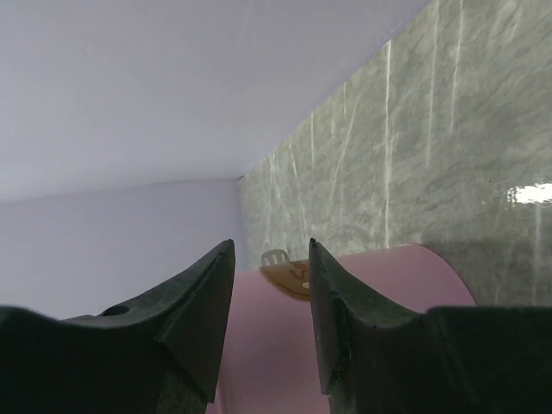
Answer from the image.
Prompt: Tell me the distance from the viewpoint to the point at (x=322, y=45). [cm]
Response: It's roughly 23.4 cm from the lens.

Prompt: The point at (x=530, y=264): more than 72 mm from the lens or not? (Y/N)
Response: Y

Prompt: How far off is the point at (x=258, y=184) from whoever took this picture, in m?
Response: Roughly 0.693 m from the viewpoint.

